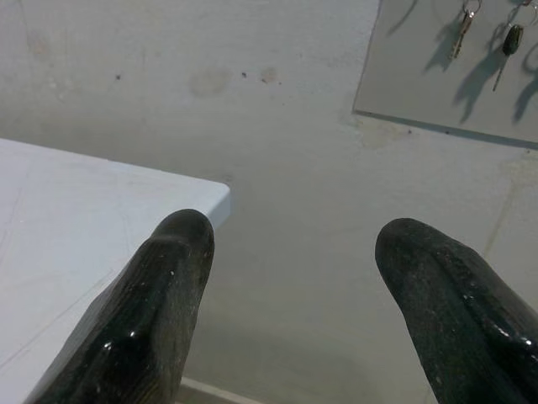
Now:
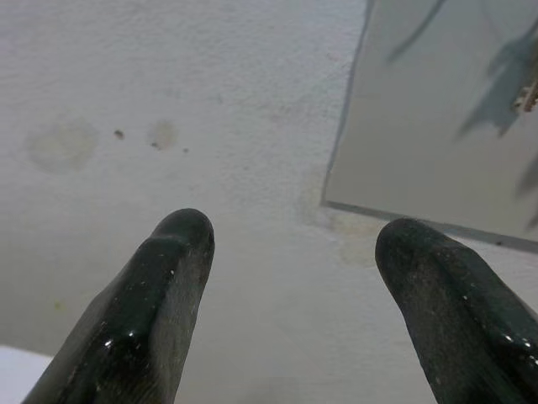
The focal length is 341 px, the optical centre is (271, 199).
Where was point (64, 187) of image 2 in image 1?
[207, 106]
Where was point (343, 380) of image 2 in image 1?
[361, 227]
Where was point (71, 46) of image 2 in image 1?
[224, 27]
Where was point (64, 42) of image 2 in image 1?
[221, 25]
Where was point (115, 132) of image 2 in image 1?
[242, 73]
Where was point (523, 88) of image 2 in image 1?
[453, 47]
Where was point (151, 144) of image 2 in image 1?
[261, 80]
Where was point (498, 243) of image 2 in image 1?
[446, 132]
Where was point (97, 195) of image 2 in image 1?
[226, 111]
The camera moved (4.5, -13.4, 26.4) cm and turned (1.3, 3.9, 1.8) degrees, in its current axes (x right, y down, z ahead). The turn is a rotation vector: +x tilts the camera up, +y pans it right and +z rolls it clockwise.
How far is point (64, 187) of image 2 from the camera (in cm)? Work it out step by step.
In image 1: (207, 106)
Lens distortion: small
Corrected for the turn = (207, 106) rotated by (-1.3, -3.9, -1.8) degrees = (180, 115)
Shift in x = 180 - 64 = 116 px
Pixels from centre = 180 - 271 = -91 px
Depth = (focal length · move right - pixels from centre · move ahead) / shift = (341 · 4.5 - (-91) · 26.4) / 116 = (1534.5 - (-2402.4)) / 116 = 3936.9 / 116 = 33.9 cm
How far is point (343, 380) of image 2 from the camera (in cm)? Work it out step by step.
In image 1: (361, 227)
Lens distortion: small
Corrected for the turn = (361, 227) rotated by (-1.3, -3.9, -1.8) degrees = (338, 232)
Shift in y = 232 - 380 = -148 px
Pixels from centre = 232 - 199 = 33 px
Depth = (focal length · move down - pixels from centre · move ahead) / shift = (341 · (-13.4) - 33 · 26.4) / (-148) = (-4569.4 - 871.2) / (-148) = -5440.6 / (-148) = 36.8 cm
